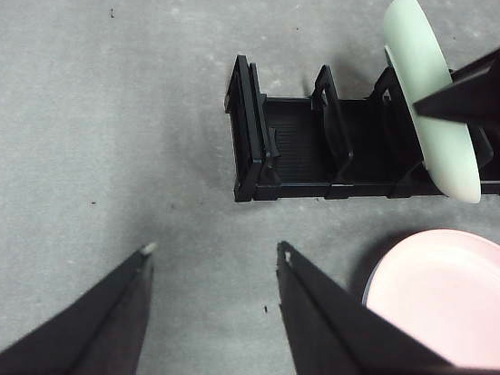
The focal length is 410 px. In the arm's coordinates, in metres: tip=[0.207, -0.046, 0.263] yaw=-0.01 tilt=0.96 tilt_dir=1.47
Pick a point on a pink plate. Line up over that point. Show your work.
Pink plate: pixel (446, 294)
Going straight down, the gripper lands at: (179, 369)
Gap right in the image ≈ 0.242 m
Gap up in the image ≈ 0.063 m
Image right, in the arm's axes = (cos(yaw), sin(yaw)) = (cos(-0.01), sin(-0.01)) = (1.000, -0.010)
Image up, in the arm's axes = (-sin(yaw), cos(yaw)) = (0.010, 1.000)
Move = gap right * image right + gap up * image up = 0.242 * (1.000, -0.010) + 0.063 * (0.010, 1.000) = (0.243, 0.061) m
Goal = tip + move = (0.207, -0.046) + (0.243, 0.061) = (0.450, 0.015) m
Distance to move = sqrt(0.243^2 + 0.061^2) = 0.251 m
Lined up to begin with (within 0.02 m)? 0.251 >= 0.02, so no
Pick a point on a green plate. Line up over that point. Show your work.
Green plate: pixel (418, 52)
Going straight down, the gripper lands at: (179, 369)
Gap right in the image ≈ 0.158 m
Gap up in the image ≈ 0.189 m
Image right, in the arm's axes = (cos(yaw), sin(yaw)) = (cos(-0.01), sin(-0.01)) = (1.000, -0.010)
Image up, in the arm's axes = (-sin(yaw), cos(yaw)) = (0.010, 1.000)
Move = gap right * image right + gap up * image up = 0.158 * (1.000, -0.010) + 0.189 * (0.010, 1.000) = (0.160, 0.187) m
Goal = tip + move = (0.207, -0.046) + (0.160, 0.187) = (0.367, 0.141) m
Distance to move = sqrt(0.160^2 + 0.187^2) = 0.246 m
Lined up to begin with (within 0.02 m)? 0.246 >= 0.02, so no
